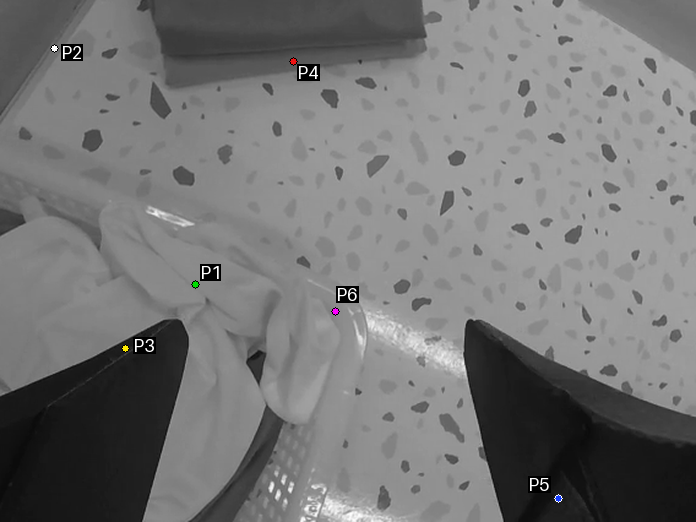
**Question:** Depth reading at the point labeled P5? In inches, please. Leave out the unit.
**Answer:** 3.4

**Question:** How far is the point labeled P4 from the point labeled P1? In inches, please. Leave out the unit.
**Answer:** 9.5

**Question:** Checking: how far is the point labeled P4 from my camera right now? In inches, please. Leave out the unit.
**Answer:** 16.2

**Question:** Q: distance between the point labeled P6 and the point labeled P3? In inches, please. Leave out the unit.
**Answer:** 7.6

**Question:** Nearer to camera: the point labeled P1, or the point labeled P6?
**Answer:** point labeled P1

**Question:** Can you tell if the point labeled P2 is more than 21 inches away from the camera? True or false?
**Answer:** false

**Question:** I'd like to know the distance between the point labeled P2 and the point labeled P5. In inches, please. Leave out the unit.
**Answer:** 18.2

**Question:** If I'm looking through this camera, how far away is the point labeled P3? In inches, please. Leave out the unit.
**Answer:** 4.6

